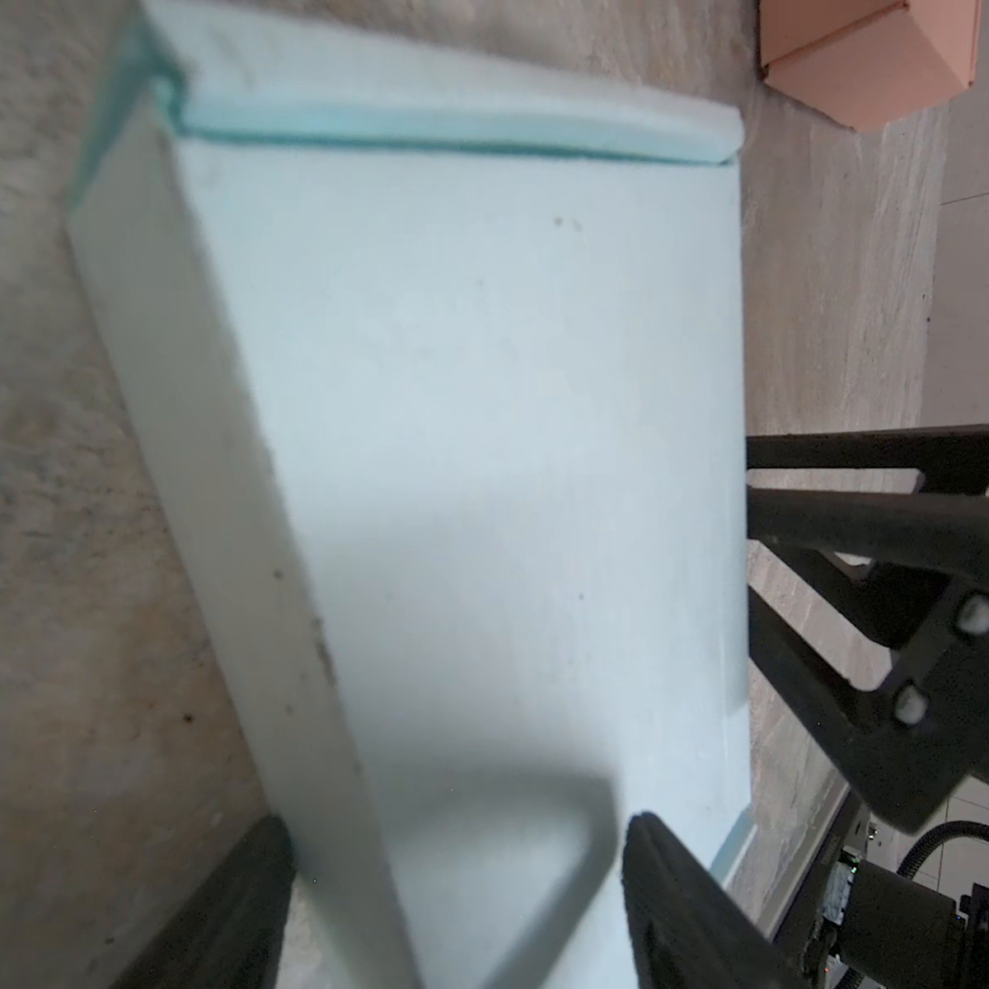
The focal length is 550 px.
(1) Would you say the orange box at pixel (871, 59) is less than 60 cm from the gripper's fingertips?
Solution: yes
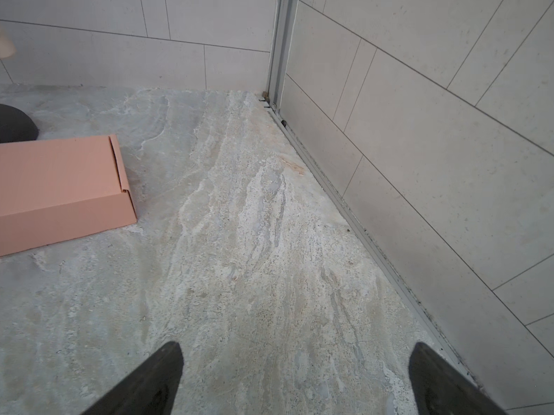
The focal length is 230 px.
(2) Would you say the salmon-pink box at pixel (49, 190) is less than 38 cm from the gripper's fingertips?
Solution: yes
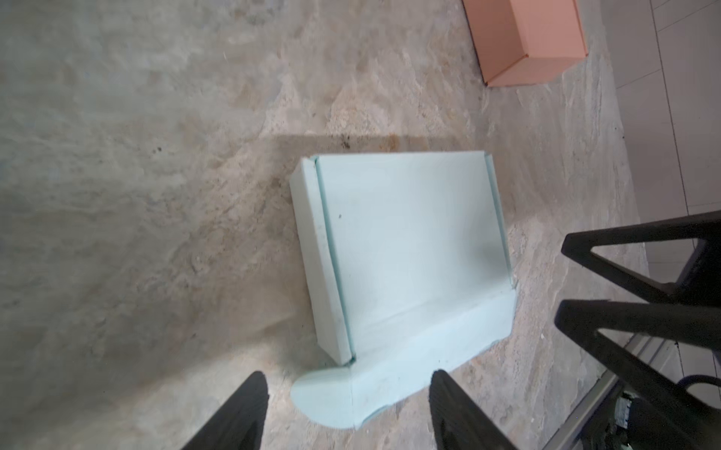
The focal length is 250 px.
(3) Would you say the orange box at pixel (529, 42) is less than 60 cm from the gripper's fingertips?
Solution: yes
